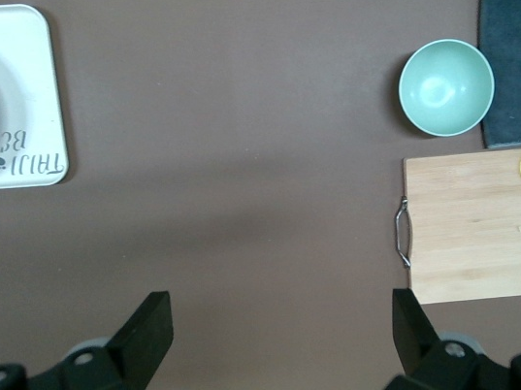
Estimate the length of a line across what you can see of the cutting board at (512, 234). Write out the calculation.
Physical size ≈ 23.5 cm
Edges: (506, 151), (517, 295)
Size in pixels = √((517 − 506)² + (295 − 151)²) = 144 px
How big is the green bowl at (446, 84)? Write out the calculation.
Physical size ≈ 13.5 cm
Edges: (424, 131), (468, 44)
Size in pixels = √((468 − 424)² + (131 − 44)²) = 97 px
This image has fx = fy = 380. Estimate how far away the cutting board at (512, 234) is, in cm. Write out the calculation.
Distance from the camera = focal length × physical size / size in pixels = 380 × 23.5 / 144 = 62.0 cm
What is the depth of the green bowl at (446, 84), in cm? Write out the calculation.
Distance from the camera = focal length × physical size / size in pixels = 380 × 13.5 / 97 = 52.9 cm
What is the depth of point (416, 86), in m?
0.553
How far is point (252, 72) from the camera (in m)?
0.563
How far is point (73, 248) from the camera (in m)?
0.589
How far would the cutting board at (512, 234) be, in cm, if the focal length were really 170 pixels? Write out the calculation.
Distance from the camera = focal length × physical size / size in pixels = 170 × 23.5 / 144 = 27.7 cm
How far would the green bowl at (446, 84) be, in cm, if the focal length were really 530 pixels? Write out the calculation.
Distance from the camera = focal length × physical size / size in pixels = 530 × 13.5 / 97 = 73.8 cm
